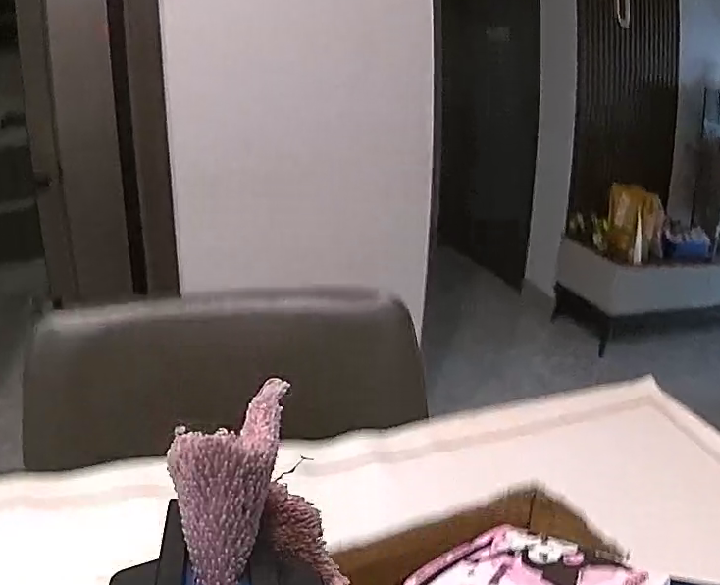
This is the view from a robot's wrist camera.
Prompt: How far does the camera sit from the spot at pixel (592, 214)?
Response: About 8.0 ft

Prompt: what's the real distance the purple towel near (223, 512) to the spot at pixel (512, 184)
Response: About 9.7 ft

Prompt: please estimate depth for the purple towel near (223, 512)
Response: About 0.3 ft

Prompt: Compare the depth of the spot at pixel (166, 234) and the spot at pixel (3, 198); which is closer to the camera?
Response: The spot at pixel (166, 234)

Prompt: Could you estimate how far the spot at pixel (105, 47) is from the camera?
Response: About 3.7 ft

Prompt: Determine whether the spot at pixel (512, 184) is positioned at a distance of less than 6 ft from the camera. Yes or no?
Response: No

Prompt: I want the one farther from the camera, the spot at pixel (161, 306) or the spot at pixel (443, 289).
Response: The spot at pixel (443, 289)

